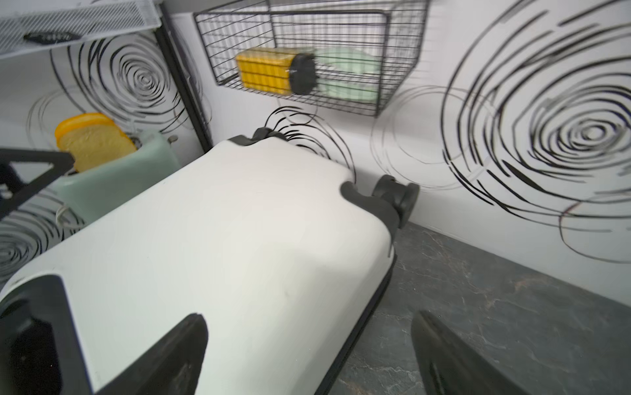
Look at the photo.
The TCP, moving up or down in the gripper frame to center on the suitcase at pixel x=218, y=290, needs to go 6.5 centimetres down.
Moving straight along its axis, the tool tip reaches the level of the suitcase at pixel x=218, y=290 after 7.4 centimetres.
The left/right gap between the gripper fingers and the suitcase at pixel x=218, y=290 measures 8.0 centimetres left.
